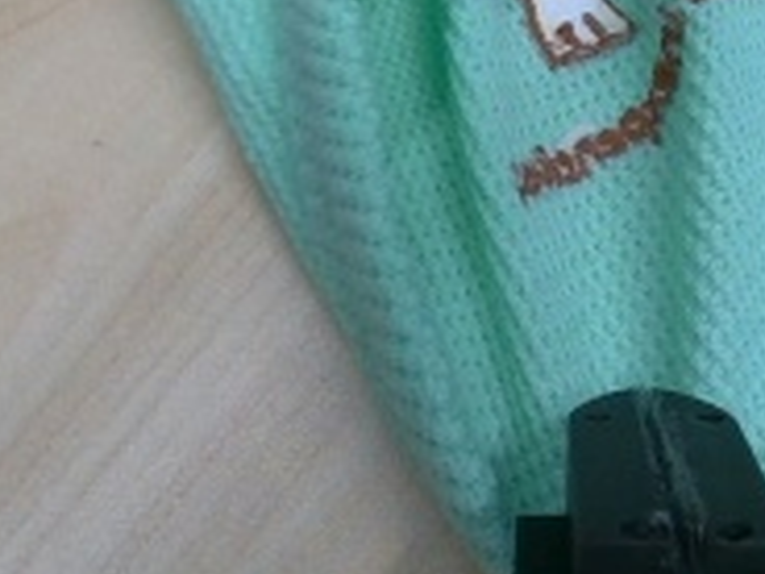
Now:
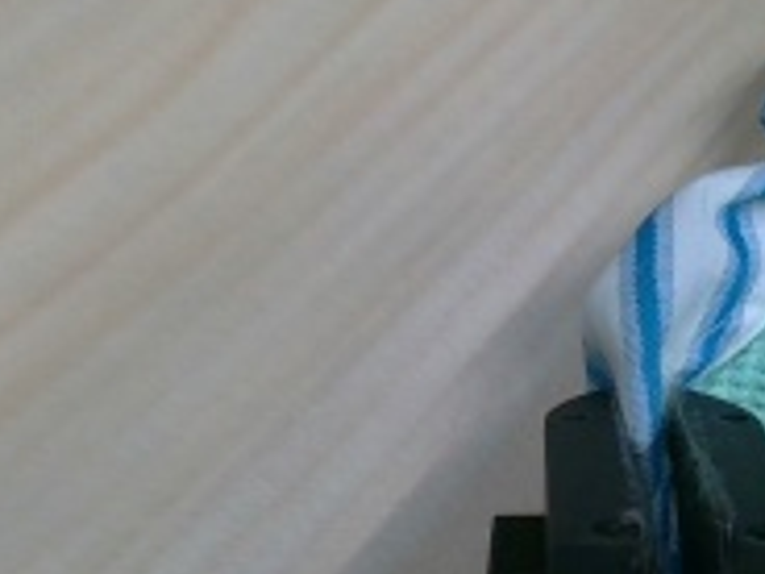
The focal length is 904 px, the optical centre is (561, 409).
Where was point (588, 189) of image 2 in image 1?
out of view
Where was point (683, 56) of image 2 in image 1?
out of view
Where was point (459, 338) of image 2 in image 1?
out of view
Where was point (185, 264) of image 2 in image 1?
out of view
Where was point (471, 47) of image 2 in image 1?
out of view
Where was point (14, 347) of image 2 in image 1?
out of view
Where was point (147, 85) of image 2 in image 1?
out of view
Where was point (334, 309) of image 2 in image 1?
out of view
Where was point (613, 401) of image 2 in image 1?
on the gripper
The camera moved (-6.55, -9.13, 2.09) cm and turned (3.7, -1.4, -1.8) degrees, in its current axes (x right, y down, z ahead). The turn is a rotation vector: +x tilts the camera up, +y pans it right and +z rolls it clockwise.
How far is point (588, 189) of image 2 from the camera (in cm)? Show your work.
Match in image 1: out of view, so can't triangulate
Depth ≈ 14.3 cm
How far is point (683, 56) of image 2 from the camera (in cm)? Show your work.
Match in image 1: out of view, so can't triangulate
Depth ≈ 15.4 cm
